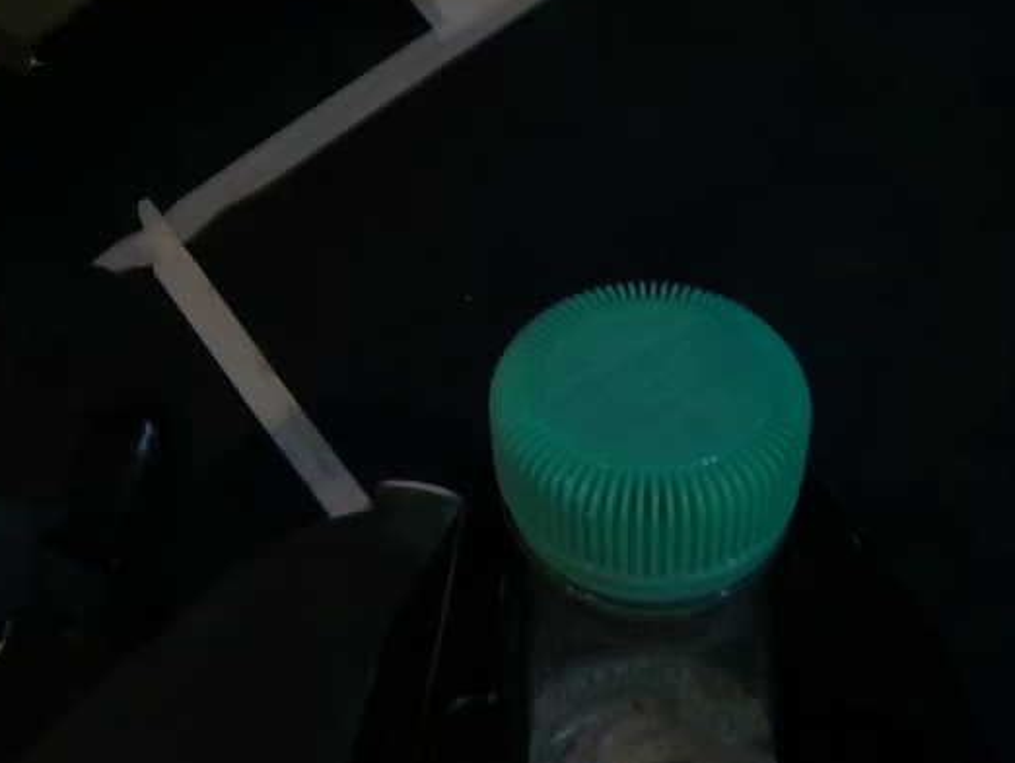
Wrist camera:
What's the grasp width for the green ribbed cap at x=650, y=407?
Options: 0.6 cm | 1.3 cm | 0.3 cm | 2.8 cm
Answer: 2.8 cm
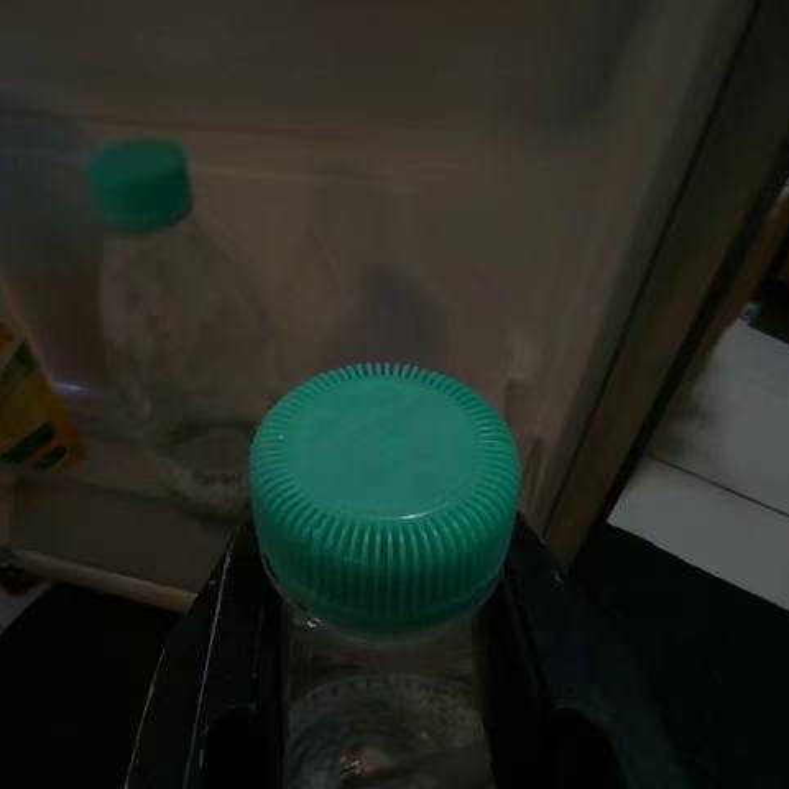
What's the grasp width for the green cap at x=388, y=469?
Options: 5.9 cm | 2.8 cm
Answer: 2.8 cm
